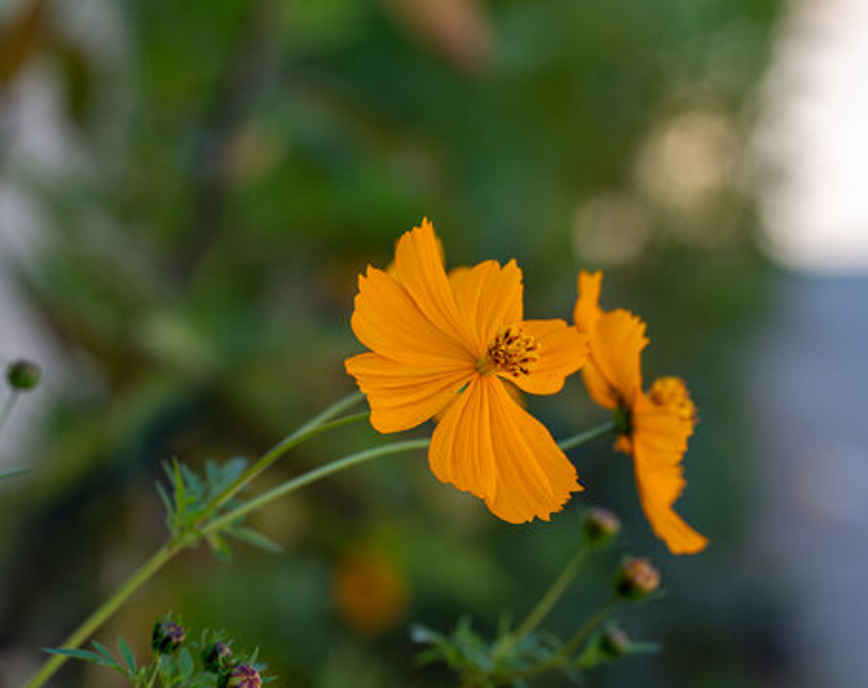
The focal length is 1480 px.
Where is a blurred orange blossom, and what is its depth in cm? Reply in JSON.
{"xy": [639, 411], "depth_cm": 27.4}
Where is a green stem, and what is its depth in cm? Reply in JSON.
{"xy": [310, 480], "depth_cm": 23.3}
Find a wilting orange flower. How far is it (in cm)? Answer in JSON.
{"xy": [465, 373], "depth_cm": 25.6}
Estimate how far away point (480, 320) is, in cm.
25.5
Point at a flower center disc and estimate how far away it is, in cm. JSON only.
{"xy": [509, 352], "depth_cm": 25.7}
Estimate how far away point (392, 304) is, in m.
0.244
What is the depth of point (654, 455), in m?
0.270
